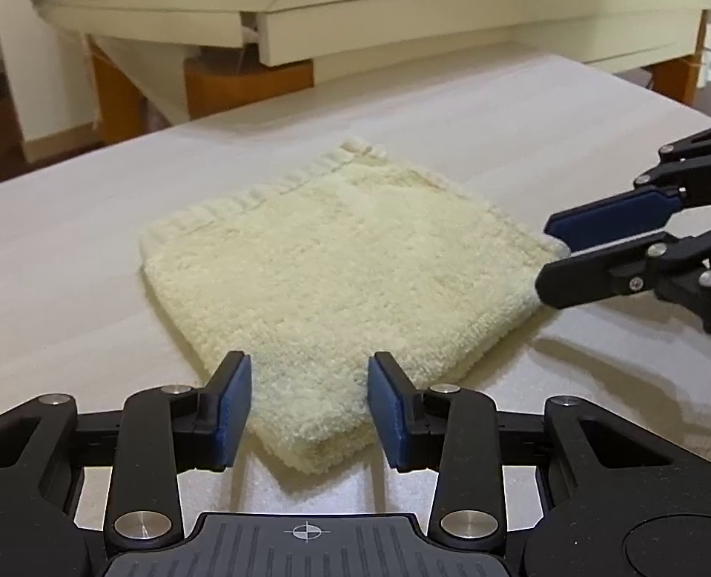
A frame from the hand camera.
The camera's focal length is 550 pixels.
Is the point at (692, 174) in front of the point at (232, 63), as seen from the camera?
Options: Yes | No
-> Yes
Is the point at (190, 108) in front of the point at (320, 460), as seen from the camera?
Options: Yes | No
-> No
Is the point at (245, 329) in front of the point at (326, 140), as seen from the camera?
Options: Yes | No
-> Yes
